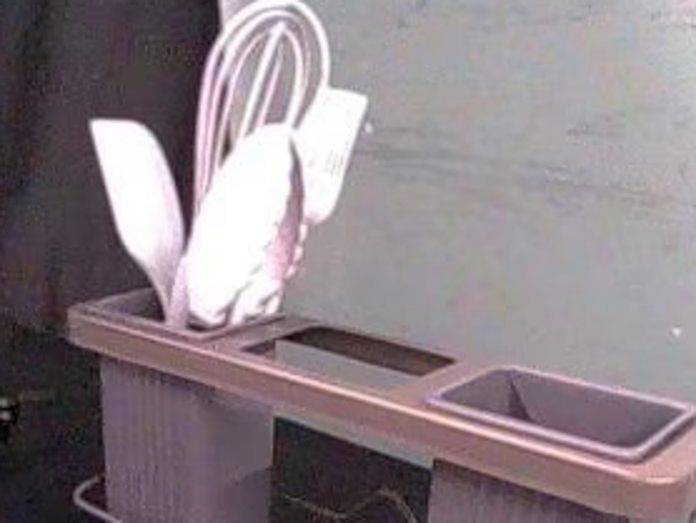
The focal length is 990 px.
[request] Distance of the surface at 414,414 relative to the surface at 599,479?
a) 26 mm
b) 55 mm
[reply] b) 55 mm
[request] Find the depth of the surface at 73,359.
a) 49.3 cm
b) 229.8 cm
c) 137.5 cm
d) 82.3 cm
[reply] d) 82.3 cm
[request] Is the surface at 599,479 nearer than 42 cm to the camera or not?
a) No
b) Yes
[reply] b) Yes
